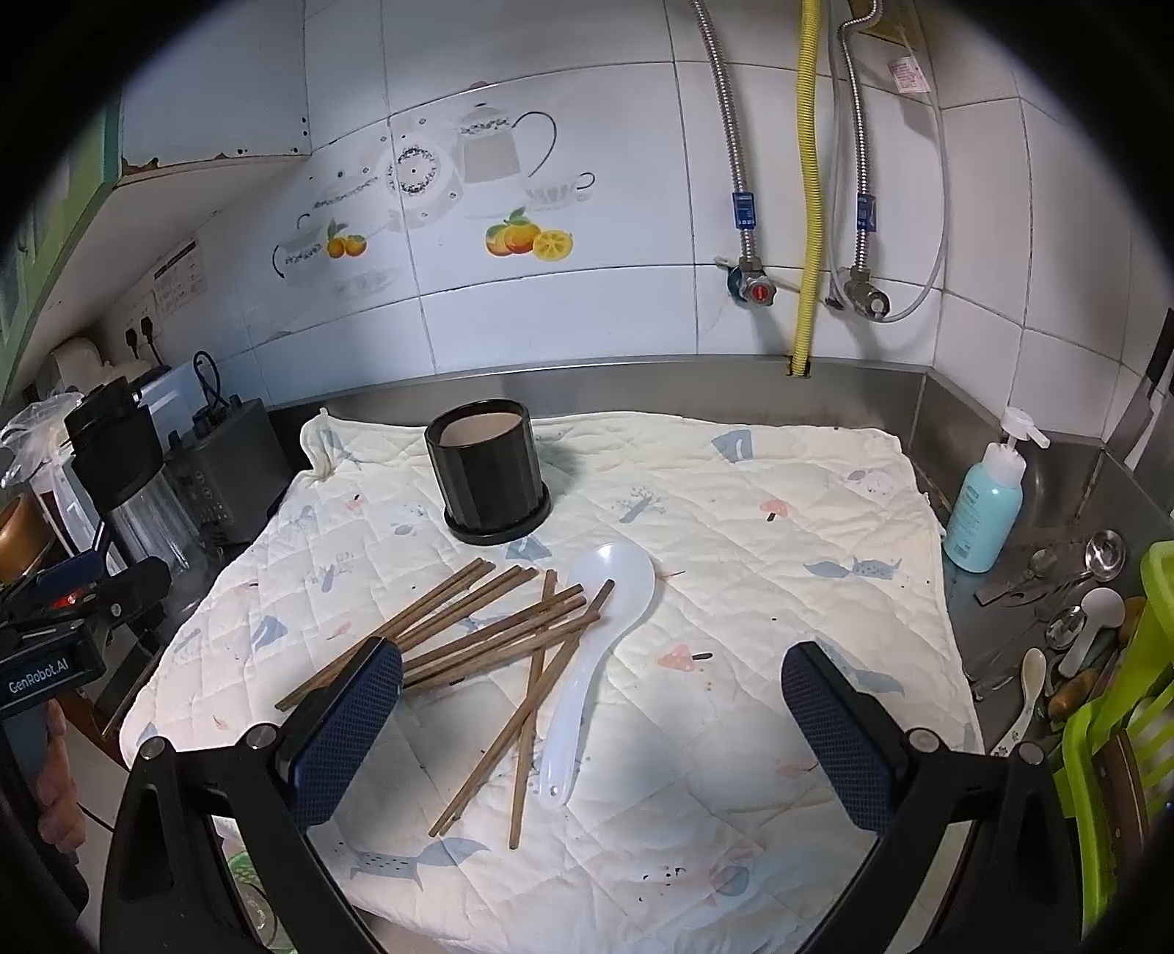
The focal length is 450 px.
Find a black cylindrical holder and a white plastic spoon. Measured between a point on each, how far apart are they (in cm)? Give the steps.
Black cylindrical holder: pixel (483, 452), depth ≈ 38.2 cm
White plastic spoon: pixel (621, 561), depth ≈ 39.2 cm
Offset across the image ≈ 15.4 cm
Depth offset = 39.2 − 38.2 = 1.0 cm
Total distance = √(offset across the image² + depth offset²) = √(15.4² + 1.0²) = 15.4 cm
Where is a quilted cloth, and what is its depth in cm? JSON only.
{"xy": [703, 829], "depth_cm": 20.2}
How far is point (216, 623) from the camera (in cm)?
36.3
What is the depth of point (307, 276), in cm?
47.0
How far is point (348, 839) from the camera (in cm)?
20.2
